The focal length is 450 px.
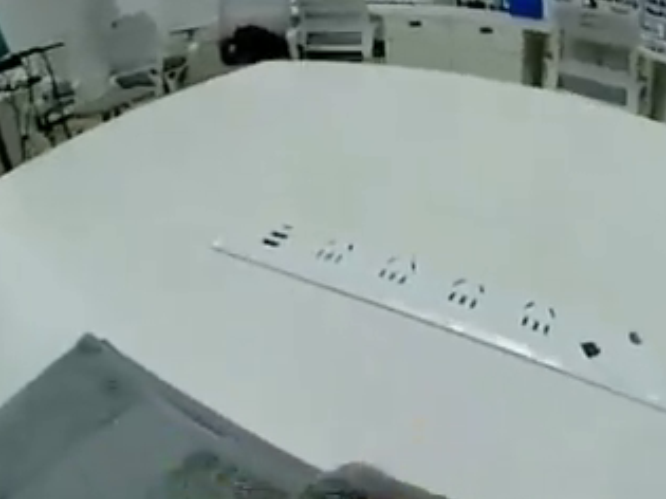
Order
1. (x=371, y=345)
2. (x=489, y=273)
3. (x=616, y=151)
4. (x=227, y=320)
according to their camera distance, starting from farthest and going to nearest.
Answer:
(x=616, y=151)
(x=489, y=273)
(x=227, y=320)
(x=371, y=345)

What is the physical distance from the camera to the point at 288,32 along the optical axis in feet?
7.47

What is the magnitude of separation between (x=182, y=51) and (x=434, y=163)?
3.40 m

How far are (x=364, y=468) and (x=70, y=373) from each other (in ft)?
0.52

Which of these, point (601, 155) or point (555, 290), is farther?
point (601, 155)

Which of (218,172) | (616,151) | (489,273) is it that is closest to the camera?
(489,273)

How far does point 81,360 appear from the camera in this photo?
0.21m

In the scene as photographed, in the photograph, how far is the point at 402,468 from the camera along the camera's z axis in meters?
0.16

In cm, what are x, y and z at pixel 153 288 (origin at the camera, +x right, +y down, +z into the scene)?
(-11.0, 2.2, 26.1)

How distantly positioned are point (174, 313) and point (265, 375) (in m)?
0.07

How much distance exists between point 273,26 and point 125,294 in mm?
2526

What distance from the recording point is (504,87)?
0.66 m

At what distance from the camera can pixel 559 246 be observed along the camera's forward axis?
28.0cm

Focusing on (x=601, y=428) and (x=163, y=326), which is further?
(x=163, y=326)

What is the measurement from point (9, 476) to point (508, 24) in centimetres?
252.4

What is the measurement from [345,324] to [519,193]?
20.7cm

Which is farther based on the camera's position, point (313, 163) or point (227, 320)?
point (313, 163)

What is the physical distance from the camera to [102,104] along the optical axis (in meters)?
2.48

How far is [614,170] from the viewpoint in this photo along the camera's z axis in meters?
0.40

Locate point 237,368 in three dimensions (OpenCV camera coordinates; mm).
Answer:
(-45, 56, 203)

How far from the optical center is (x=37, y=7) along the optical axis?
3231mm

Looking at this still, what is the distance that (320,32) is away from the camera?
2.48m

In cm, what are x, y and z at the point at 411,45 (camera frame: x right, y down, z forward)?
(46.1, -116.4, 234.3)
